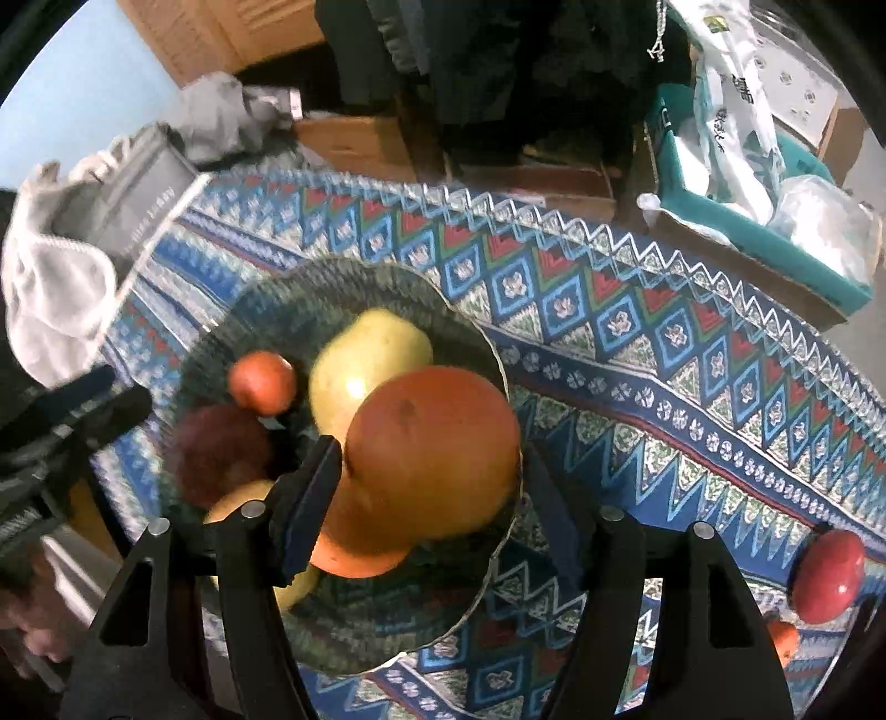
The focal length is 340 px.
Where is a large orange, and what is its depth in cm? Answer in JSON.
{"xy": [432, 448], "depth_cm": 10.3}
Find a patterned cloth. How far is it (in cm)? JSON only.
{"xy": [675, 388], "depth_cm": 14.8}
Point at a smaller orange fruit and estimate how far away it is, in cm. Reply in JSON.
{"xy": [259, 378], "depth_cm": 19.7}
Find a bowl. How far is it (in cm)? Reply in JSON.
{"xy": [349, 626], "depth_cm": 15.8}
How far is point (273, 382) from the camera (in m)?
0.200
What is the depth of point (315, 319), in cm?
23.8
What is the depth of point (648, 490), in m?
0.137
